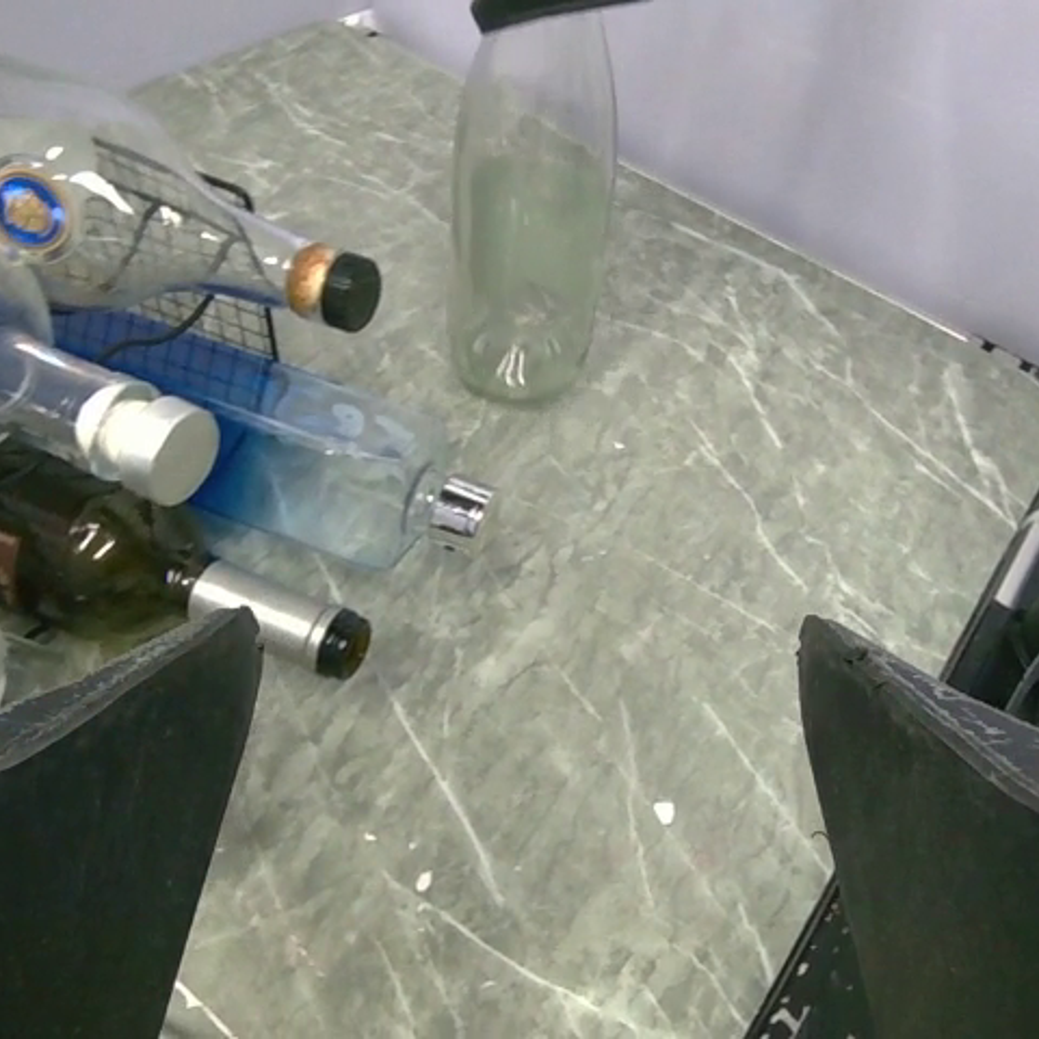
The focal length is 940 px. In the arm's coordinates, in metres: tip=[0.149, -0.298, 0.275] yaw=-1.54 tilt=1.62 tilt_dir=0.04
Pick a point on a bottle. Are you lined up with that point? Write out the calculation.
Bottle: at (3, 141)
Going straight down, the gripper lands: below the picture
Offset right in the picture ≈ -0.193 m
Offset up in the picture ≈ 0.239 m
Picture right, in the arm's axes = (cos(yaw), sin(yaw)) = (cos(-1.54), sin(-1.54)) = (0.031, -1.000)
Picture up, in the arm's axes = (-sin(yaw), cos(yaw)) = (1.000, 0.031)
Move = offset right × picture right + offset up × picture up = -0.193 × (0.031, -1.000) + 0.239 × (1.000, 0.031) = (0.233, 0.200) m
Target = tip + move = (0.149, -0.298) + (0.233, 0.200) = (0.382, -0.098) m
Distance to move = √(0.233² + 0.200²) = 0.307 m
Lined up (within 0.02 m)? 0.307 ≥ 0.02, so no
